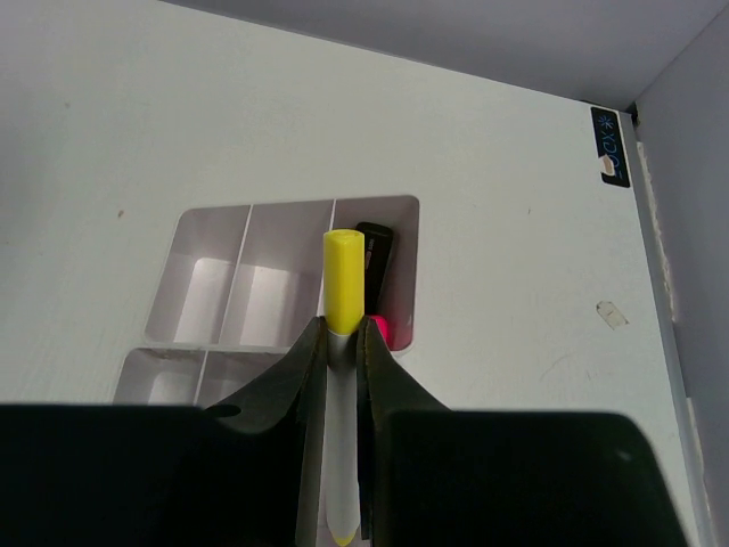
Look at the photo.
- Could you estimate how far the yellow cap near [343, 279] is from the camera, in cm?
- 13.1cm
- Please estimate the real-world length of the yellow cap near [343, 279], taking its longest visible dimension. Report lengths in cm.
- 3.2cm
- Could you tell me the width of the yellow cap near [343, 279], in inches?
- 0.5in
